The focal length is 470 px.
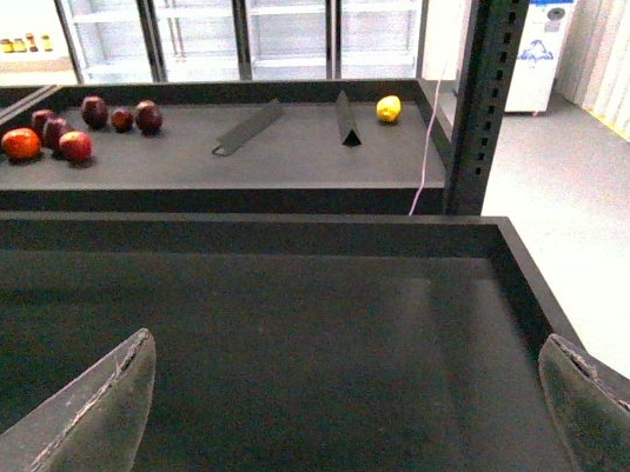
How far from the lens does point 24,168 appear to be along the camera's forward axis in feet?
3.778

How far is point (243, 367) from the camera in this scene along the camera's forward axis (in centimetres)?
61.0

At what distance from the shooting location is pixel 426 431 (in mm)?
528

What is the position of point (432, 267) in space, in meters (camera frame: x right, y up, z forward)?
(0.197, -0.054, 0.789)

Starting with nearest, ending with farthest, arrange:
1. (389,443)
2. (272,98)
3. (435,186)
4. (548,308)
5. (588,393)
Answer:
(588,393) → (389,443) → (548,308) → (435,186) → (272,98)

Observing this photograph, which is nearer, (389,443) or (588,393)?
(588,393)

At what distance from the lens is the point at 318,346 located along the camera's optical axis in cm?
64.0

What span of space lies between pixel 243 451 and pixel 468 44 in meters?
0.626

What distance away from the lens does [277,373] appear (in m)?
0.601

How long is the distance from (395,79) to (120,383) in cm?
152.5

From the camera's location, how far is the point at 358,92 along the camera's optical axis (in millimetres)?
1508

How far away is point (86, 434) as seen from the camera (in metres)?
0.072

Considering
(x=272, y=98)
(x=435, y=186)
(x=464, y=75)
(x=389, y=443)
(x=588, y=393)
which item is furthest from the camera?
(x=272, y=98)

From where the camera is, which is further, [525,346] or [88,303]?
[88,303]

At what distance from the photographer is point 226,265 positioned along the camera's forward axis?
799 mm

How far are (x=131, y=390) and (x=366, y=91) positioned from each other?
1.516 metres

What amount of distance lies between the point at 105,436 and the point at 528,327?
65.2 centimetres

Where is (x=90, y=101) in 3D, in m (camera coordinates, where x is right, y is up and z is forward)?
(-0.657, 0.392, 1.359)

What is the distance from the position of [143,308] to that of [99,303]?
73mm

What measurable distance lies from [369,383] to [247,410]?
0.154 meters

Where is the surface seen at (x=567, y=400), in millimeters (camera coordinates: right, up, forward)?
(49, -32, 90)

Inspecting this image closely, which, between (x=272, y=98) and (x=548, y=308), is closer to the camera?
(x=548, y=308)

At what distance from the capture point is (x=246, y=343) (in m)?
0.647
